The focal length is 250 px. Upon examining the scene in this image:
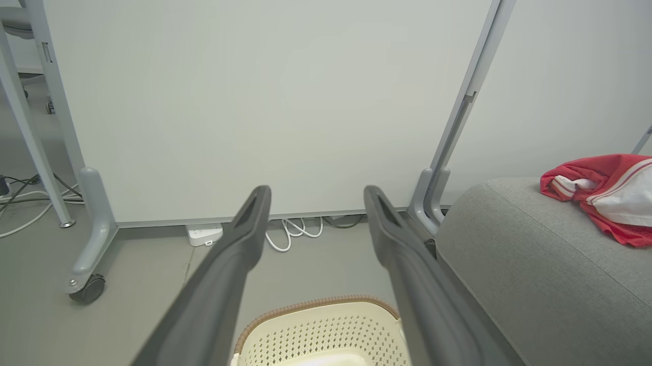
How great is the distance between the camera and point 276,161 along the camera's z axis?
0.677 metres

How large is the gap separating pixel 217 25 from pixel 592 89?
48.07 inches

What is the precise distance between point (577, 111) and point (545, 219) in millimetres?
738

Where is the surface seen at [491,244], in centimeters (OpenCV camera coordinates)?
(34.9, 14.5, 51.2)

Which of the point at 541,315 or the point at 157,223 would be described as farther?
the point at 157,223

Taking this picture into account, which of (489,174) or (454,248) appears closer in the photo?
(454,248)

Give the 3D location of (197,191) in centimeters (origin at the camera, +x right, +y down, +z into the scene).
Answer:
(-33.9, 4.4, 66.1)

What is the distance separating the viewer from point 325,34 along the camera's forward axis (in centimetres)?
55.1

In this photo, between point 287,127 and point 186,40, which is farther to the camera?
point 287,127

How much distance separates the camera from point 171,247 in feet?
2.277

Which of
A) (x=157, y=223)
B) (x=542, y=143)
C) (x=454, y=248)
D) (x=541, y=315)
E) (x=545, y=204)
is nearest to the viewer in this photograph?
(x=541, y=315)

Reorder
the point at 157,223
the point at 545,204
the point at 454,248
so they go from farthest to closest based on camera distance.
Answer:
the point at 157,223, the point at 454,248, the point at 545,204

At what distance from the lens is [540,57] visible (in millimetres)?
719

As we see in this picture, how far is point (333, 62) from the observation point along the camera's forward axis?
0.587m

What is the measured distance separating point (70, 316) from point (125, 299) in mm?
103

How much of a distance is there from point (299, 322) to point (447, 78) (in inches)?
27.84

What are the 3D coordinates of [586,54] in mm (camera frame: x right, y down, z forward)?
(843, -392, 749)

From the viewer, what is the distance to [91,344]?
0.457 m

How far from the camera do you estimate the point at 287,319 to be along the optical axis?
0.432 meters

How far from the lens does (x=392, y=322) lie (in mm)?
445

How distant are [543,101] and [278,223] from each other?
98.9cm

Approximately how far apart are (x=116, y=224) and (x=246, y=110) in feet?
1.542

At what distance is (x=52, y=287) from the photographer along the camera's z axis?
0.537 m
